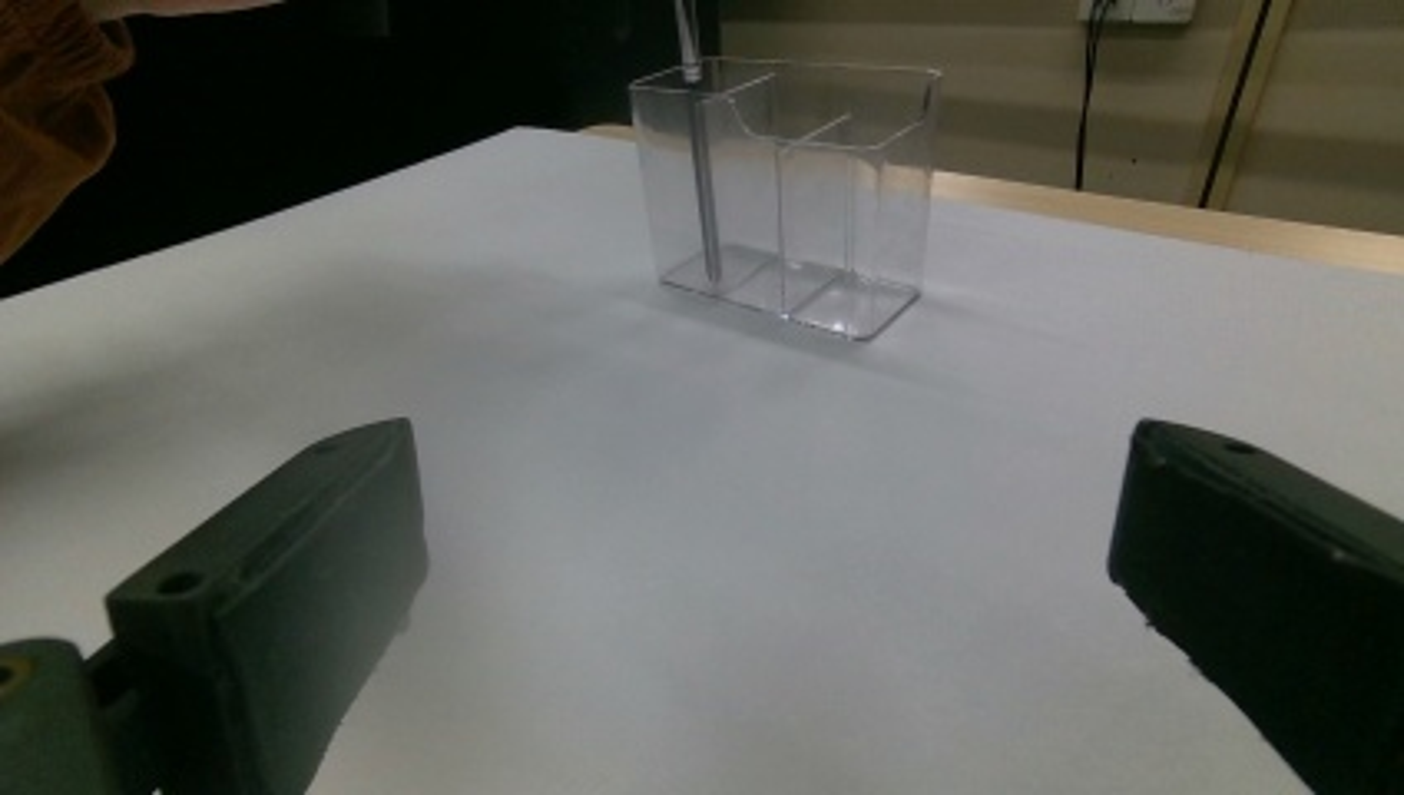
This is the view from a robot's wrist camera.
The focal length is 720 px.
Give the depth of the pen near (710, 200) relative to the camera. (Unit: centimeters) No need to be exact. 33 centimeters
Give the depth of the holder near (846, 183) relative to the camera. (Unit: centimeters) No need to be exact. 28 centimeters
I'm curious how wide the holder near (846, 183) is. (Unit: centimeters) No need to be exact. 13 centimeters
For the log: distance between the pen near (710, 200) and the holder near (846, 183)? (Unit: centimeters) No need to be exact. 7 centimeters
